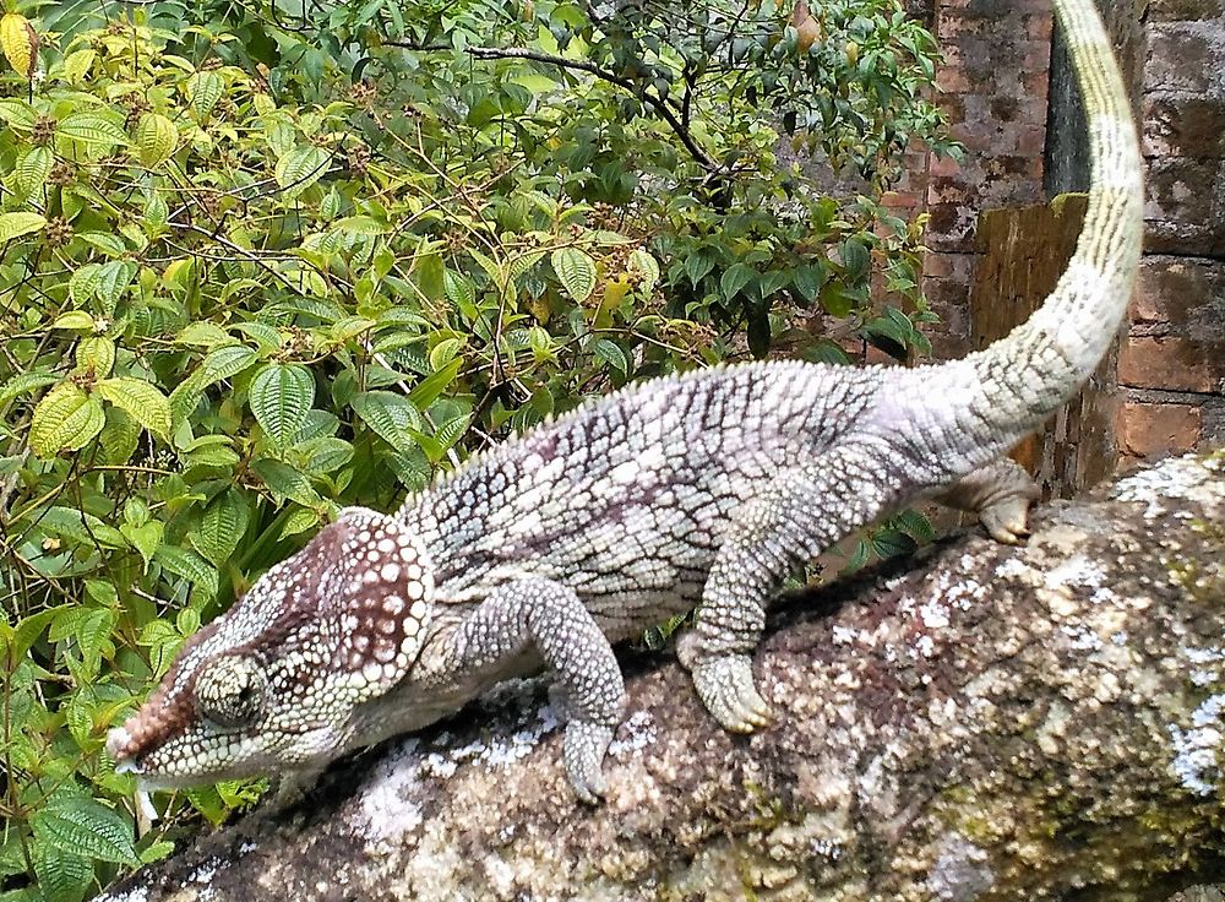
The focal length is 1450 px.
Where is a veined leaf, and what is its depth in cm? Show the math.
Location: (83, 829)
Edges: (34, 811), (135, 848)
Size in pixels = sqrt((135 - 34)**2 + (848 - 811)**2) = 108 px
True size ~ 3.0 cm
Distance = focal length * true size / size in pixels = 1450 * 3.0 / 108 = 40.3 cm
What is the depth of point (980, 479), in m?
0.435
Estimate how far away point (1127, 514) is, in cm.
41.1
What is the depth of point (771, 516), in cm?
42.1
